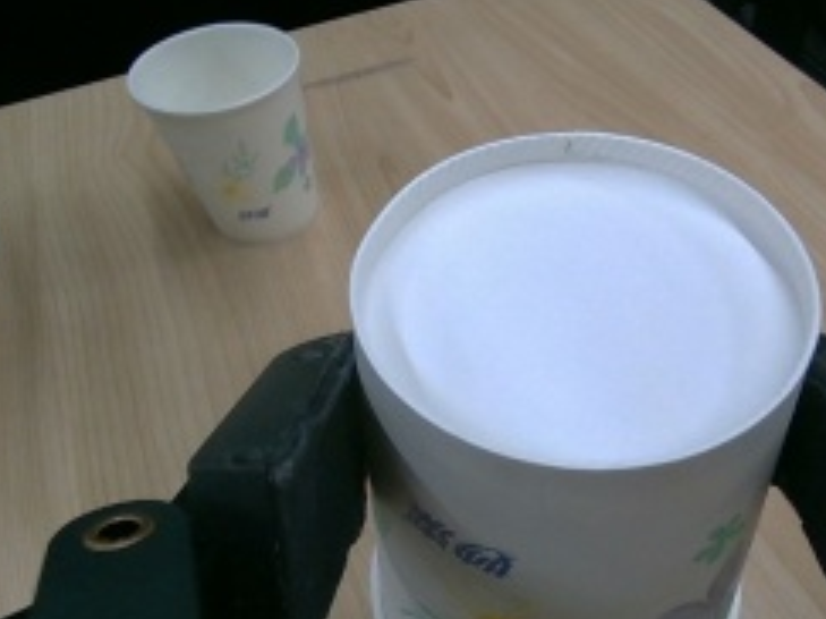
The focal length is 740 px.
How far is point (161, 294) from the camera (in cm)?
34.1
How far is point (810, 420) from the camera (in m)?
0.086
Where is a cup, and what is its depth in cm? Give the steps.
Pixel: (215, 86)
Opposite edges: (206, 25), (235, 237)
Apparent size = √((235 − 206)² + (237 − 25)²) = 214 px
True size ≈ 9.6 cm
Distance from the camera = focal length × true size / apparent size = 740 × 9.6 / 214 = 33.2 cm
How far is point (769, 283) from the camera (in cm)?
8.8
